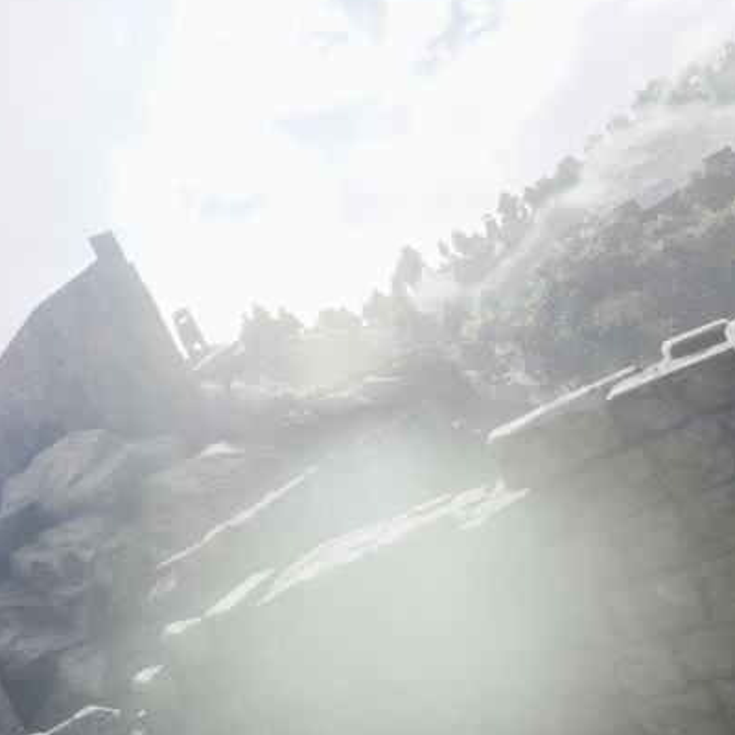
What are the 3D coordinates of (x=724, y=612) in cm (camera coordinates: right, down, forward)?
(225, 157, 369)

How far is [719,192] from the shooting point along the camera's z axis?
2611cm

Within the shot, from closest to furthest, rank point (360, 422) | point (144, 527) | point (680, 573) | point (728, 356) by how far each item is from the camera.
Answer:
point (728, 356) < point (680, 573) < point (144, 527) < point (360, 422)

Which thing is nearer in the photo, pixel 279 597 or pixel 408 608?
pixel 408 608

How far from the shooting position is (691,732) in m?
3.85

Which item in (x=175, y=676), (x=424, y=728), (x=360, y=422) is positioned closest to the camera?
(x=424, y=728)

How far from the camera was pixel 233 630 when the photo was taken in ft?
16.4

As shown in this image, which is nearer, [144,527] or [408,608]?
[408,608]

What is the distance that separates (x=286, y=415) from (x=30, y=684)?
49.8 feet

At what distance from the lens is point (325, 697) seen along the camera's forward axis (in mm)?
4911

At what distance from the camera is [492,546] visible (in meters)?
4.07

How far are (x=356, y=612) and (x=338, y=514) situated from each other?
31.9ft

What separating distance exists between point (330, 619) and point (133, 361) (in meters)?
29.8

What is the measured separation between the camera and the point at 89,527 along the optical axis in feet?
72.6

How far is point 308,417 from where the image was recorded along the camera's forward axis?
95.8 ft

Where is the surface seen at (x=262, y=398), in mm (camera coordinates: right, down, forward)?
(-9974, 3214, 55051)

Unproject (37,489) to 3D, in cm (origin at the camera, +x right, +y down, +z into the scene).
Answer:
(-1483, 555, 2558)

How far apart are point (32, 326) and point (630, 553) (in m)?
33.6

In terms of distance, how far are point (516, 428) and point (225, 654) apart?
3351 millimetres

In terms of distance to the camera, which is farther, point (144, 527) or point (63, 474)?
point (63, 474)

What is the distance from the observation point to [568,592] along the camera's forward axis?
4.03m

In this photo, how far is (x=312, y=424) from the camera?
2901 centimetres

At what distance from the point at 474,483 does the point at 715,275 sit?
521 inches
